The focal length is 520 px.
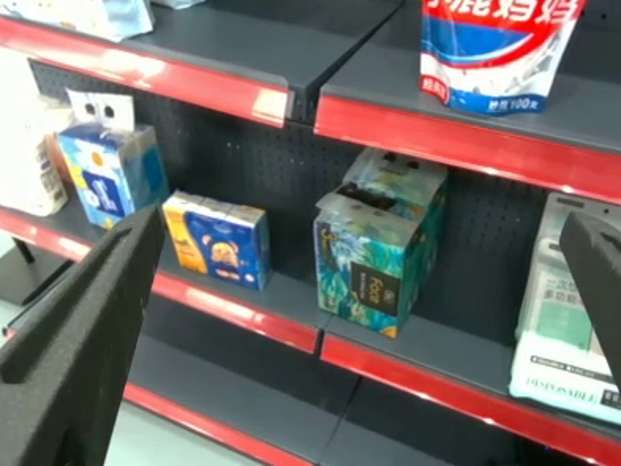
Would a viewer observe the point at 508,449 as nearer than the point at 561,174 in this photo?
No

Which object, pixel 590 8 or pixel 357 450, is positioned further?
pixel 357 450

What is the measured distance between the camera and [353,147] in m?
0.887

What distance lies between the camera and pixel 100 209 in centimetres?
91.2

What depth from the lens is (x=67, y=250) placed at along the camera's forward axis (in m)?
0.946

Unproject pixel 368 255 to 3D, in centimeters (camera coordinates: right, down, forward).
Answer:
(7.6, 2.9, 67.3)

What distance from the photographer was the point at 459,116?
47.6cm

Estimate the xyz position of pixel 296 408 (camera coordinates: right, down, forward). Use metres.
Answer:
(-0.029, 0.359, 1.052)

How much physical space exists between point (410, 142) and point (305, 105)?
112 millimetres

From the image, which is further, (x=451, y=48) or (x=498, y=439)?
(x=498, y=439)

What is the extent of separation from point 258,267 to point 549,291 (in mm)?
419

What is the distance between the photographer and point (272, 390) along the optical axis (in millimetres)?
1084

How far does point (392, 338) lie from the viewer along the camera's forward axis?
756 millimetres

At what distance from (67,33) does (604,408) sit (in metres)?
0.805

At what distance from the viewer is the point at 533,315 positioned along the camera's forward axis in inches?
27.41

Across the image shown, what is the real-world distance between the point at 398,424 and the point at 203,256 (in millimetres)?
529

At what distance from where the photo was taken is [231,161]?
1033 millimetres

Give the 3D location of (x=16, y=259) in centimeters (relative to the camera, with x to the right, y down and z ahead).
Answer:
(-88.1, 8.2, 157.5)

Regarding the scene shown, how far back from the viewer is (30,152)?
0.909m

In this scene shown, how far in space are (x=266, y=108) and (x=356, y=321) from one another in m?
0.371

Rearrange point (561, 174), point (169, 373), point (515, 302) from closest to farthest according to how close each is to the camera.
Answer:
point (561, 174) < point (515, 302) < point (169, 373)

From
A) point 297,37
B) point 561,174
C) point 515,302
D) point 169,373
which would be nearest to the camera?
point 561,174

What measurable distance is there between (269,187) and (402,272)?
43.1cm
